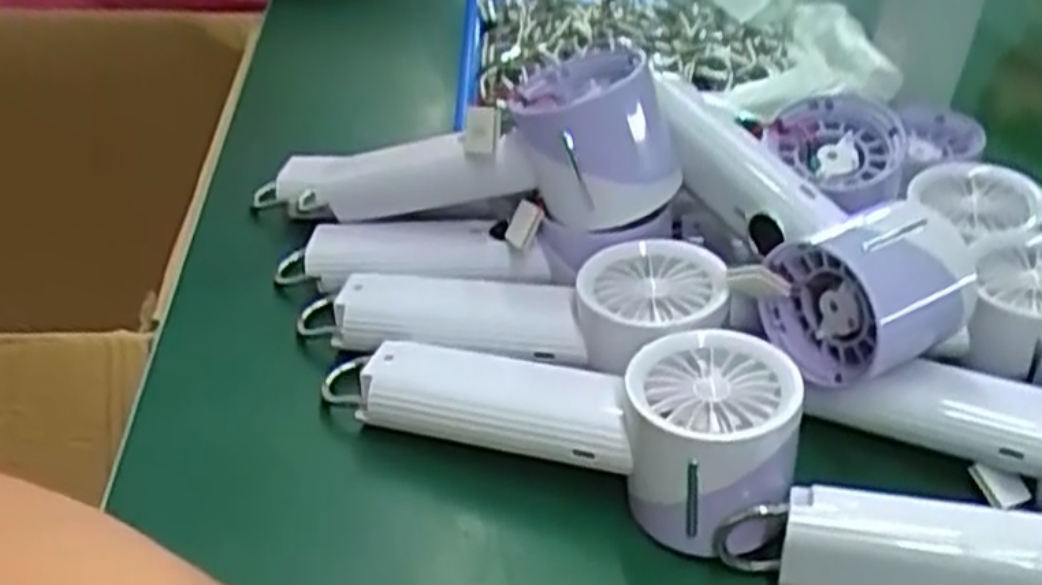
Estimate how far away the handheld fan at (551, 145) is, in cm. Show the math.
Edge pixels: (258, 205), (652, 75)
True size ~ 20.2 cm
Size in the image = sqrt((652 - 258)**2 + (205 - 75)**2) = 415 px
Focal length ~ 970 px
Depth = focal length * true size / size in the image = 970 * 20.2 / 415 = 47.2 cm
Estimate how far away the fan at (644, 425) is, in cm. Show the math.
Edge pixels: (390, 341), (784, 502)
True size ~ 17.1 cm
Size in the image = sqrt((784 - 390)**2 + (502 - 341)**2) = 426 px
Depth = focal length * true size / size in the image = 970 * 17.1 / 426 = 38.9 cm
